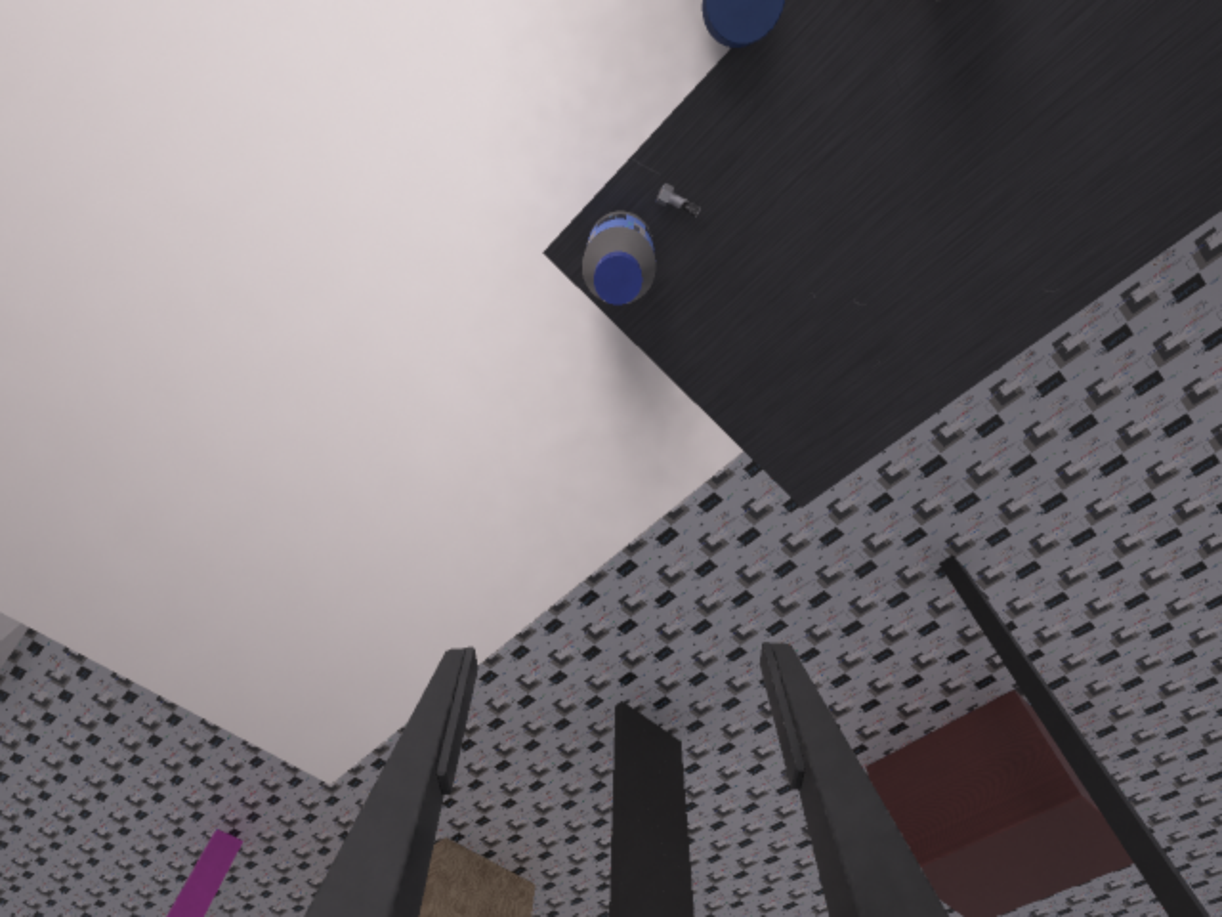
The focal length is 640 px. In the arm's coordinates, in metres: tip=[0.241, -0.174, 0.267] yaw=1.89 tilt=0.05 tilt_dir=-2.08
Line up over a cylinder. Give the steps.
Cylinder: at (739, 20)
Where the gripper would land: (627, 296)
Gap right in the image ≈ 0.070 m
Gap up in the image ≈ 0.148 m
Image right, in the arm's axes = (cos(yaw), sin(yaw)) = (cos(1.89), sin(1.89)) = (-0.314, 0.949)
Image up, in the arm's axes = (-sin(yaw), cos(yaw)) = (-0.949, -0.314)
Move = gap right × image right + gap up × image up = 0.070 × (-0.314, 0.949) + 0.148 × (-0.949, -0.314) = (-0.162, 0.020) m
New position = tip + move = (0.241, -0.174) + (-0.162, 0.020) = (0.079, -0.154) m
Distance to move = √((-0.162)² + 0.020²) = 0.163 m
Lined up before the move (within 0.02 m)? 0.163 ≥ 0.02, so no
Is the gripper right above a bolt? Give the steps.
Bolt: at (676, 201)
Where the gripper would land: (627, 296)
Gap right in the image ≈ 0.035 m
Gap up in the image ≈ 0.042 m
Image right, in the arm's axes = (cos(yaw), sin(yaw)) = (cos(1.89), sin(1.89)) = (-0.314, 0.949)
Image up, in the arm's axes = (-sin(yaw), cos(yaw)) = (-0.949, -0.314)
Move = gap right × image right + gap up × image up = 0.035 × (-0.314, 0.949) + 0.042 × (-0.949, -0.314) = (-0.051, 0.020) m
New position = tip + move = (0.241, -0.174) + (-0.051, 0.020) = (0.190, -0.154) m
Distance to move = √((-0.051)² + 0.020²) = 0.055 m
Lined up (within 0.02 m)? 0.055 ≥ 0.02, so no
